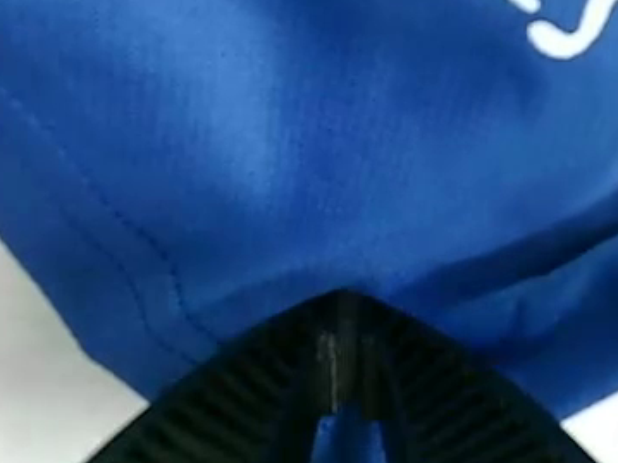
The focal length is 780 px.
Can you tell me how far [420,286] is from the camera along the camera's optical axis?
0.125 meters

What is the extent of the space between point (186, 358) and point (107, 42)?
0.048 m

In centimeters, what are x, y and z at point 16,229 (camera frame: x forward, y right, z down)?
(11.0, -4.0, 0.0)

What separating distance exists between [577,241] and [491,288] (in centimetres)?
1.6

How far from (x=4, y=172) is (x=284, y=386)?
4.7cm

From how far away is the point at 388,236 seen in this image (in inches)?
4.67

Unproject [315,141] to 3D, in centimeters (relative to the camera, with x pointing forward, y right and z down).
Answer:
(11.1, 0.1, -1.3)

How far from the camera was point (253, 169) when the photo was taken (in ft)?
0.359

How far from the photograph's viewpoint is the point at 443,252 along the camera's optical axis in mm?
121

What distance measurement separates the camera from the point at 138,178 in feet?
0.356

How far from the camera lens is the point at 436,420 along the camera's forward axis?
0.308 ft

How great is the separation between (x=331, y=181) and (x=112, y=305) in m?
0.036

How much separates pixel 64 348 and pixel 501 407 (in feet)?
0.206

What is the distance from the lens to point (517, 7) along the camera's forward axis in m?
0.105

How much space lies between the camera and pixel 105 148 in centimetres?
10.7

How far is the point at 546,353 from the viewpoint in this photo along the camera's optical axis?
13.0cm

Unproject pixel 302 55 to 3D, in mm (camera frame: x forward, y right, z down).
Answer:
(107, -1, -24)

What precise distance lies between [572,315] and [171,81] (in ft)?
0.246
